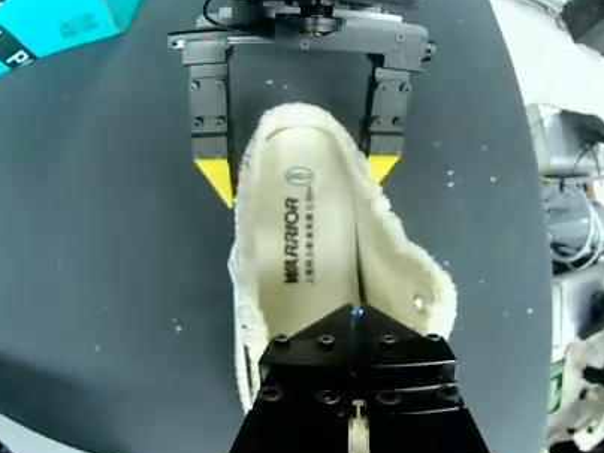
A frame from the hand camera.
**i need the depth for the spot at pixel (138, 178)
(A) 21.1 cm (B) 205.7 cm (C) 45.0 cm (D) 96.2 cm**
(A)

**Figure out the depth difference between the spot at pixel (577, 87) and the closer spot at pixel (220, 350)
(A) 97.6 cm (B) 47.4 cm**
(A)

**how far away is the shoe @ (310, 262) from the spot at pixel (138, 178)
(A) 28.5 cm (B) 14.0 cm**
(B)

**distance from camera to the shoe @ (310, 262)?
(A) 18.6 cm (B) 30.6 cm**
(A)

**At what distance from the camera does the spot at pixel (271, 148) appear?
(A) 29.2 cm (B) 18.7 cm**
(B)

**please estimate depth for the spot at pixel (296, 162)
(A) 29.5 cm (B) 19.0 cm**
(B)

**What's the distance between the spot at pixel (296, 162) and the spot at pixel (271, 148)? I need it in centimetres.**
1.8 cm

